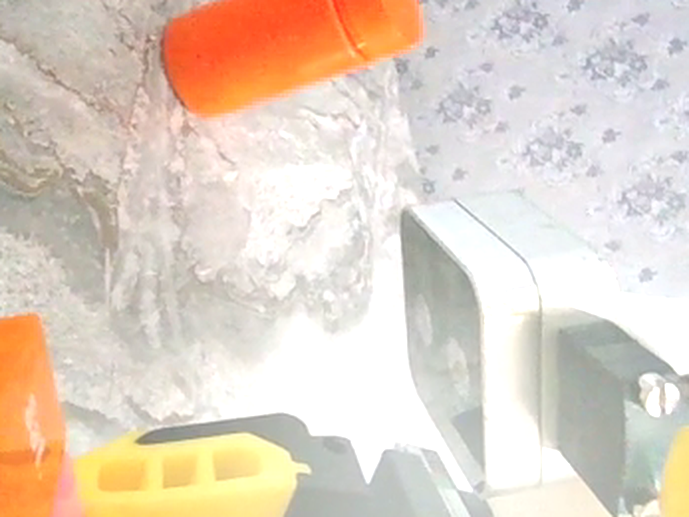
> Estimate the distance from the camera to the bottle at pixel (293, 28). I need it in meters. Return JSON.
{"result_m": 0.324}
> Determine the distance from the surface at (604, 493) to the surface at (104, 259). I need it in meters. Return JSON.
{"result_m": 0.216}
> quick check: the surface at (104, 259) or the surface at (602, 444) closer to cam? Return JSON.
{"result": "surface at (602, 444)"}
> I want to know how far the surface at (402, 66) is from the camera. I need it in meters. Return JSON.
{"result_m": 0.720}
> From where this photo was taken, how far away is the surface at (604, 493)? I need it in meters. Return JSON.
{"result_m": 0.122}
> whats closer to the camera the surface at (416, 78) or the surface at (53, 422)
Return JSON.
{"result": "surface at (53, 422)"}
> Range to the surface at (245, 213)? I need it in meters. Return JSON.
{"result_m": 0.390}
